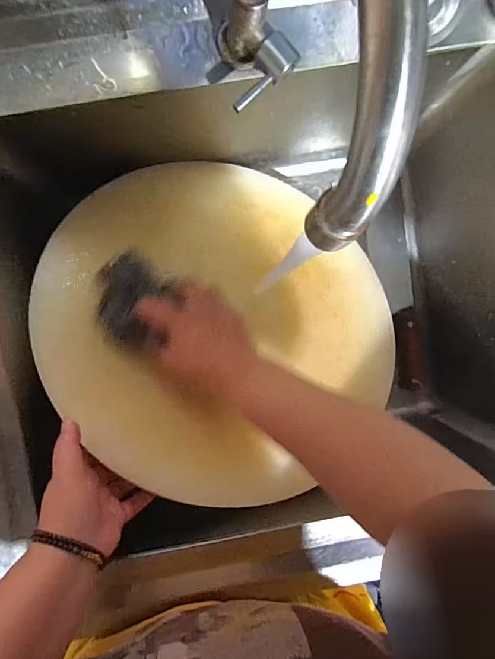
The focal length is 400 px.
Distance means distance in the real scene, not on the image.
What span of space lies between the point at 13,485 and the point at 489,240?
0.550 meters

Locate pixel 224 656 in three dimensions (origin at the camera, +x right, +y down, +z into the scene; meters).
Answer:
(-0.013, 0.180, 0.222)

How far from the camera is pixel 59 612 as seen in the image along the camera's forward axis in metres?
0.294

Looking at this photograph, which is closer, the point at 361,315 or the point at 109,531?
the point at 109,531

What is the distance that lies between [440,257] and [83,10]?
48.6 cm

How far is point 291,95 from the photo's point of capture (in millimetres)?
517

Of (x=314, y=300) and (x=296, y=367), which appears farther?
(x=314, y=300)

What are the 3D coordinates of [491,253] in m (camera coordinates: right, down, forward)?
(0.275, -0.086, 0.458)

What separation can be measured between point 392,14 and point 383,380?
428 mm

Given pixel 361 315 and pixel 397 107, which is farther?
pixel 361 315

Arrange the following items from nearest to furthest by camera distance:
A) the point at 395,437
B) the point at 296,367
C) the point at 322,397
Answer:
the point at 395,437, the point at 322,397, the point at 296,367

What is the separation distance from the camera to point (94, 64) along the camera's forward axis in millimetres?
345

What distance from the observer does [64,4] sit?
13.13 inches

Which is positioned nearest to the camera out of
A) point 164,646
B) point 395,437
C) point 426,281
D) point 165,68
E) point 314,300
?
point 164,646

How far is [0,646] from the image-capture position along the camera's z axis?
268mm

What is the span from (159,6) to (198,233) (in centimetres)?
21.8

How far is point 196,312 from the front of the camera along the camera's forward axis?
1.233ft

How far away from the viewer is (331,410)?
31.3cm

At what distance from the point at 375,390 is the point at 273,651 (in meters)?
0.308

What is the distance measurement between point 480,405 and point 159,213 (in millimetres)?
463

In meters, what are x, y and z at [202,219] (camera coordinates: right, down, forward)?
(-0.055, -0.135, 0.495)

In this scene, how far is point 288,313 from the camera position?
488mm

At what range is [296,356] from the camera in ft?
1.527
